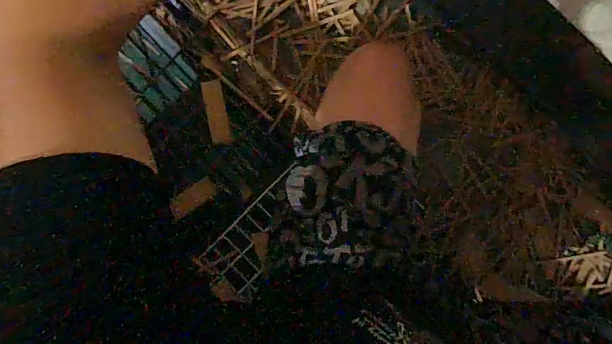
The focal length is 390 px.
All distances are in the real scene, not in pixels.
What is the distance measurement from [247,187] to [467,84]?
1.686 ft

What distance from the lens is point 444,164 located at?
84.2 centimetres

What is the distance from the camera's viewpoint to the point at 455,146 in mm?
836

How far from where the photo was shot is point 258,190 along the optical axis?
2.805 feet

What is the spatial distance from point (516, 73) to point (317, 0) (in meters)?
0.430

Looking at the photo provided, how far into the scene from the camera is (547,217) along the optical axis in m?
0.818

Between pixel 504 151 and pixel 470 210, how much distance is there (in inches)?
5.45

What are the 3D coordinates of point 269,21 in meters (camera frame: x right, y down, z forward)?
(-0.078, -0.324, 0.844)

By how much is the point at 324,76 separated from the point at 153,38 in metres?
0.382

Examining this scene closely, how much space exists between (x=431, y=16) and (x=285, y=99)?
1.144 ft

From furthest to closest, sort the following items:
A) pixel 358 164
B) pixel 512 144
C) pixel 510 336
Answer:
pixel 512 144 → pixel 510 336 → pixel 358 164

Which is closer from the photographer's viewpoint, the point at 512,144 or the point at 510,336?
the point at 510,336

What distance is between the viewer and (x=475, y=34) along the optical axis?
790 millimetres

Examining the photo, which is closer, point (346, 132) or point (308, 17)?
point (346, 132)

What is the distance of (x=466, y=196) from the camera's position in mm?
830

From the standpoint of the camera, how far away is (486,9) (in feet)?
2.522

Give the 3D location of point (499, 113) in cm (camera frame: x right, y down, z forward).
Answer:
(39.8, -12.1, 80.7)

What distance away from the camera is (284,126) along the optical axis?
862 millimetres

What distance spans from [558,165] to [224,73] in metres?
0.731

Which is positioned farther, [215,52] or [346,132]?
[215,52]

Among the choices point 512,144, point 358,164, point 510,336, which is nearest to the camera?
point 358,164

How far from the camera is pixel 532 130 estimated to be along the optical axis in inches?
31.64

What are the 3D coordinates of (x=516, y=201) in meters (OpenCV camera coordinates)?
(0.441, 0.062, 0.820)
